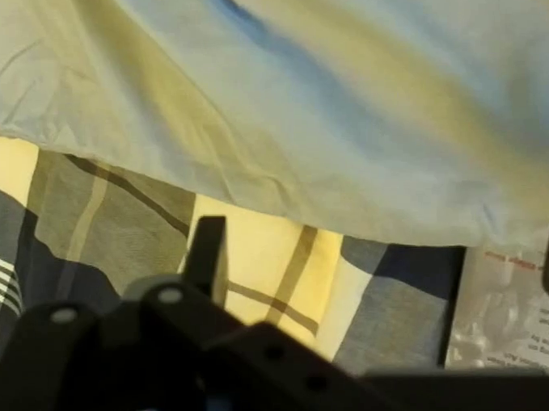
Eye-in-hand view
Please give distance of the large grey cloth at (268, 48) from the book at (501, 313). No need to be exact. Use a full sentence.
The distance from the large grey cloth at (268, 48) to the book at (501, 313) is 16 centimetres.
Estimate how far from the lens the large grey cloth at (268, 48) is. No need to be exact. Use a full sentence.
The distance between the camera and the large grey cloth at (268, 48) comes out to 27 centimetres.
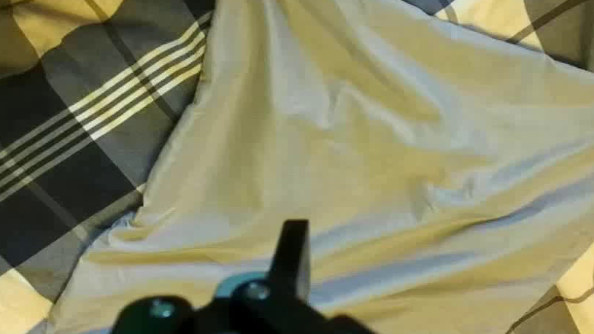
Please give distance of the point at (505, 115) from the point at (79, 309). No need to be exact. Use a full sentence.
The distance from the point at (505, 115) to the point at (79, 309) is 49 centimetres.
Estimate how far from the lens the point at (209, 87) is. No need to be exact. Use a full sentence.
The distance between the camera and the point at (209, 87) comes out to 51 centimetres.
